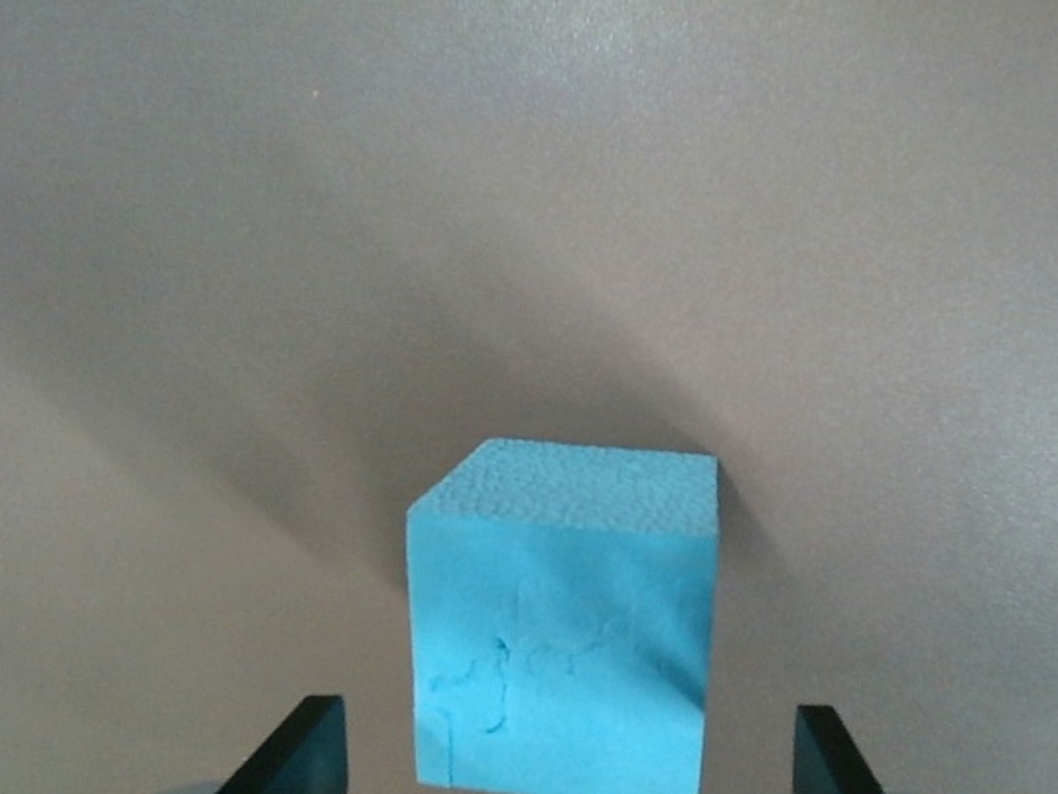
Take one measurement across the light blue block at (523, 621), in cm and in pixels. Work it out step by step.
Actual size ≈ 5.7 cm
Edge pixels: (412, 613), (709, 637)
Size in the image = √((709 − 412)² + (637 − 613)²) = 298 px
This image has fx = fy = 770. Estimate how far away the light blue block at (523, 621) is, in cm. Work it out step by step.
Depth = focal length × actual size ÷ size in the image = 770 × 5.7 ÷ 298 = 14.7 cm
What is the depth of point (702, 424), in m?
0.191
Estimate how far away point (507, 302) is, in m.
0.189
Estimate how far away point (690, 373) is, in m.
0.188
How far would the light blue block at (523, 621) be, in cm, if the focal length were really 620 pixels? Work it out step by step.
Depth = focal length × actual size ÷ size in the image = 620 × 5.7 ÷ 298 = 11.9 cm
